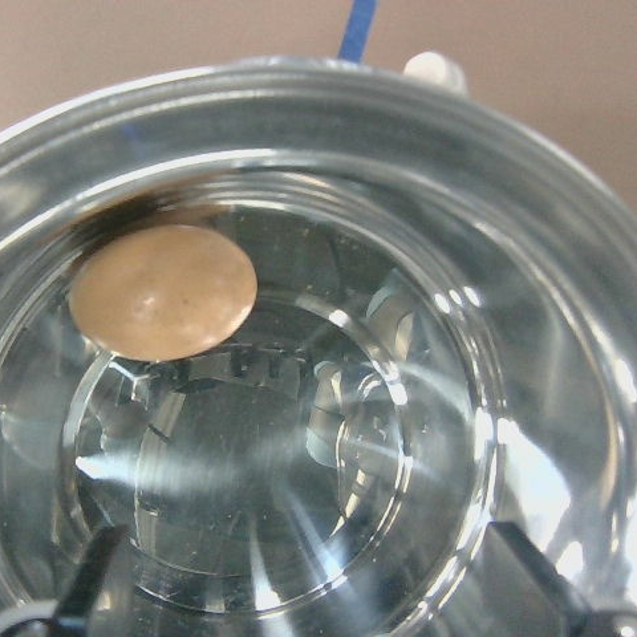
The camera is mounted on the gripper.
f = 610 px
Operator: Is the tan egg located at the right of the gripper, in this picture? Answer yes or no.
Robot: No.
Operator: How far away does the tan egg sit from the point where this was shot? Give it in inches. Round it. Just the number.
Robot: 7
